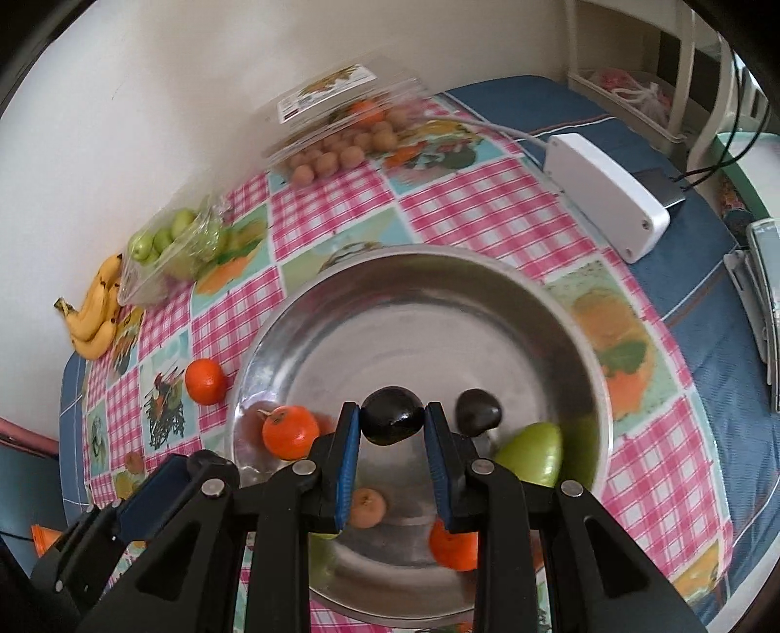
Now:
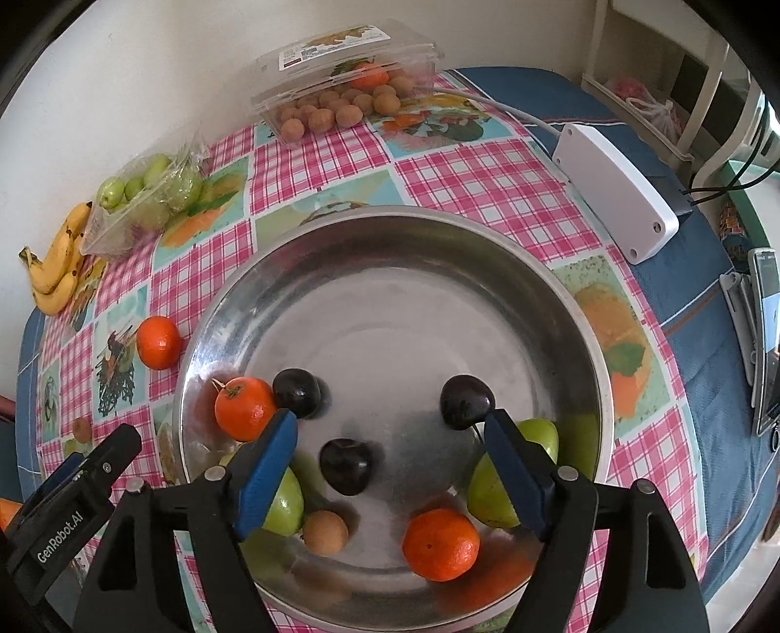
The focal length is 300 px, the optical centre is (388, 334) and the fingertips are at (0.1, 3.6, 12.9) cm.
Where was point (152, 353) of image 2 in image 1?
[201, 391]
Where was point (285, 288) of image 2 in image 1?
[315, 326]
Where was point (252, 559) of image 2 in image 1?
[311, 556]
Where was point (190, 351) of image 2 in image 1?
[237, 387]
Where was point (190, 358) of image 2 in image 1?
[237, 393]
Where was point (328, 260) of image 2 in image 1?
[349, 299]
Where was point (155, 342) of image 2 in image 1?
[202, 381]
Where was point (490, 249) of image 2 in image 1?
[487, 274]
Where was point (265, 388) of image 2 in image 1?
[305, 413]
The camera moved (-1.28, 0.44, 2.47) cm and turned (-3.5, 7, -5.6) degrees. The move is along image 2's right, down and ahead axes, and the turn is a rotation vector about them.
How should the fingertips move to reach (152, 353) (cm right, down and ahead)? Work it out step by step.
Same point in image 1: (201, 391)
Lens distortion: too large to triangulate
Depth ≈ 15.9 cm
Right of the camera ≈ -16.2 cm
Down from the camera ≈ 1.3 cm
From the fingertips = (right, down, depth) - fingertips = (-16.2, 1.3, 15.9) - (0.1, 3.6, 12.9) = (-16.3, -2.3, 3.0) cm
Between the fingers? no
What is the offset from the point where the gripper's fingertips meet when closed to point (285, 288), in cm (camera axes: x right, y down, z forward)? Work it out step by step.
Same point in image 1: (315, 326)
Lens distortion: too large to triangulate
Depth ≈ 17.6 cm
Right of the camera ≈ -6.3 cm
Down from the camera ≈ -2.9 cm
From the fingertips = (right, down, depth) - fingertips = (-6.3, -2.9, 17.6) - (0.1, 3.6, 12.9) = (-6.4, -6.5, 4.7) cm
Between the fingers? no
